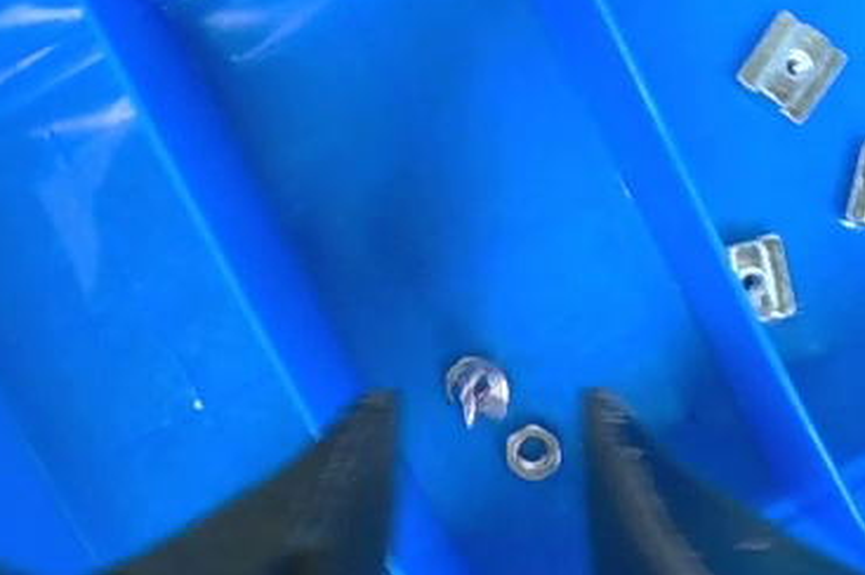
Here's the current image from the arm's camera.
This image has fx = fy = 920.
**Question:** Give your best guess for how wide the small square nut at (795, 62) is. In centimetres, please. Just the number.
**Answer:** 1.9

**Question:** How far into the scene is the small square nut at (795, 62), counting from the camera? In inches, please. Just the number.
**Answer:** 8.6

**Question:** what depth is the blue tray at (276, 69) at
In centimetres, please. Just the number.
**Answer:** 22.0

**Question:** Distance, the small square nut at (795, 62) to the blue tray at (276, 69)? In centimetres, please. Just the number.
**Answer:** 12.3

